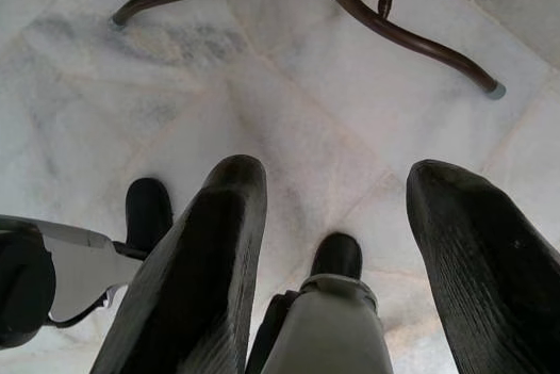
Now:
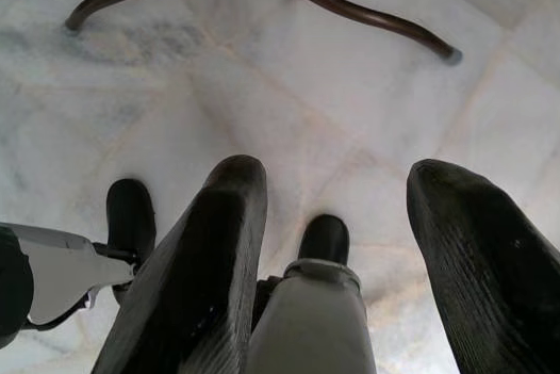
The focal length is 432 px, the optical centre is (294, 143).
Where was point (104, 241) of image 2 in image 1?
[123, 240]
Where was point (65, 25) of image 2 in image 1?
[112, 18]
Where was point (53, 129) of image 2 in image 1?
[89, 120]
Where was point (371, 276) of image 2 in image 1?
[389, 304]
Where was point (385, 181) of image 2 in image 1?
hidden
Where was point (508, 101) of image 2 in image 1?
[548, 142]
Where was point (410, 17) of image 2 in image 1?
[455, 46]
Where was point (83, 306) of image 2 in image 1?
[101, 305]
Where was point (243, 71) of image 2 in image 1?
[281, 83]
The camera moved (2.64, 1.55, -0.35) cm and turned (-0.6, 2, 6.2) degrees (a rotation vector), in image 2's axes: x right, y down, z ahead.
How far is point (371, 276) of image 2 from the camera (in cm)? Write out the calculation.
Same point in image 1: (389, 304)
Lens distortion: small
With the camera's turn undone = (389, 304) rotated by (0.6, -2, -6.2) degrees = (389, 287)
Parallax in x = 389 - 371 = 18 px
Pixels from centre = 389 - 294 = 95 px
Depth = (focal length * move right - pixels from centre * move ahead) / parallax = (432 * 2.64 - 95 * (-0.35)) / 18 = (1140.48 - (-33.25)) / 18 = 1173.73 / 18 = 65.2 cm
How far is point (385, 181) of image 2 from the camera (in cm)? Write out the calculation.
Same point in image 1: hidden, so can't triangulate
Depth ≈ 66.5 cm
